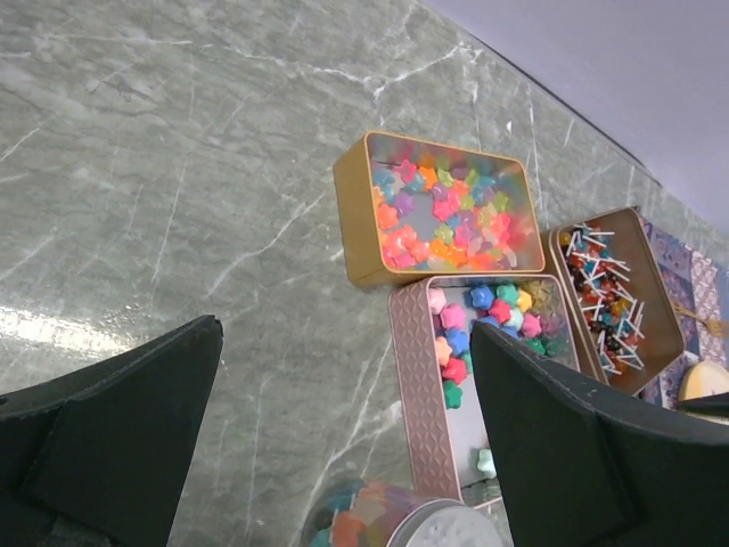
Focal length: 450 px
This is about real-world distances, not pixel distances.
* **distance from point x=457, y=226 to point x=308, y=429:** 0.232 meters
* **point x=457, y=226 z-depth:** 0.428 meters
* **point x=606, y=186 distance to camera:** 0.622 meters
